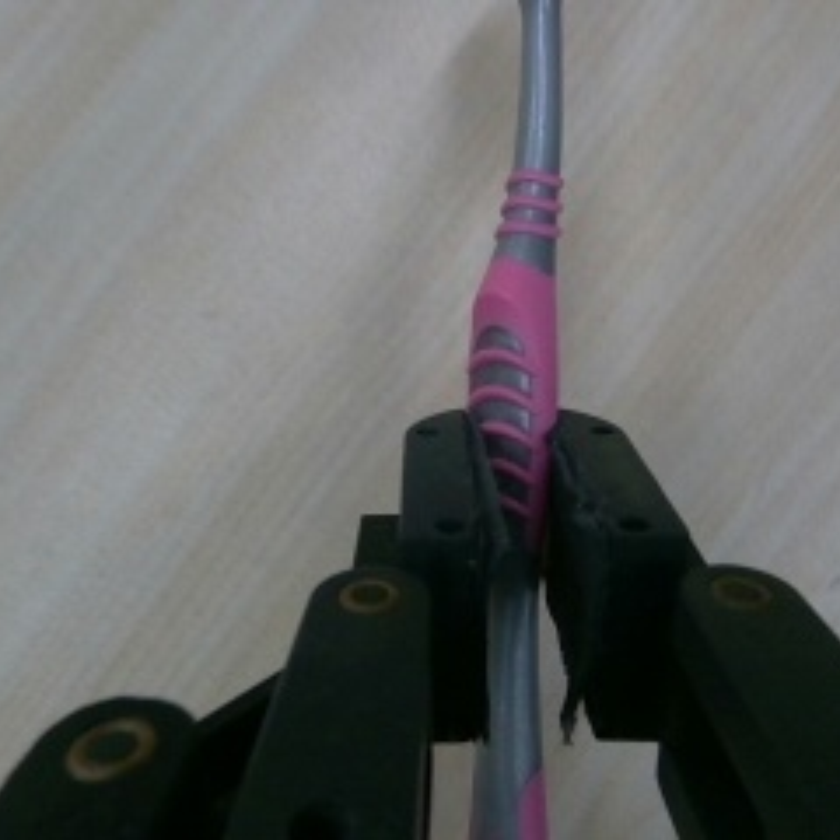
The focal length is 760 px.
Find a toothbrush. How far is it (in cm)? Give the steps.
Pixel: (512, 358)
Endpoints: (472, 418), (553, 420)
Apparent size = √((553 - 472)² + (420 - 418)²) = 81 px
Actual size ≈ 1.0 cm
Depth = focal length × actual size / apparent size = 760 × 1.0 / 81 = 9.4 cm
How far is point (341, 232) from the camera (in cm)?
13.2
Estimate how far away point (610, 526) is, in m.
0.075
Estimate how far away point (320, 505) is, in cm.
13.0
